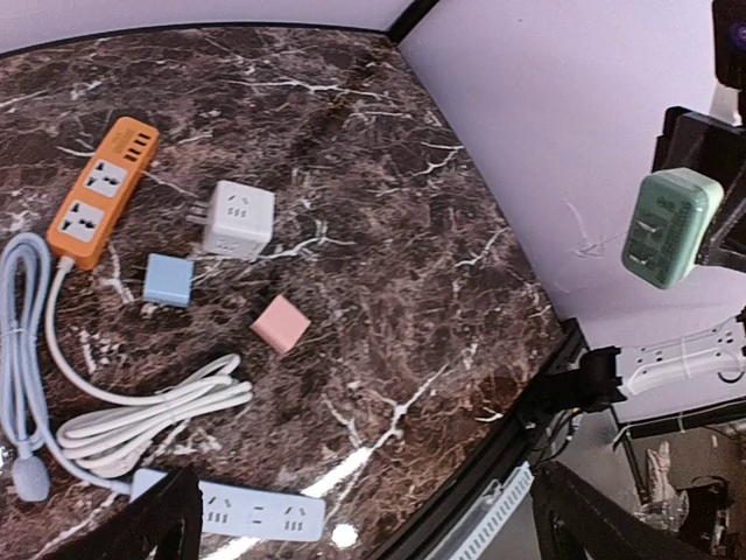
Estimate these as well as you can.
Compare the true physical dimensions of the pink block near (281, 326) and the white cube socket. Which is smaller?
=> The pink block.
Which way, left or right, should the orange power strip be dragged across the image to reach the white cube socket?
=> Right.
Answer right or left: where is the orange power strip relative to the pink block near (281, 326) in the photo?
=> Left.
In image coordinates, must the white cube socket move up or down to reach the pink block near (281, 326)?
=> Down.
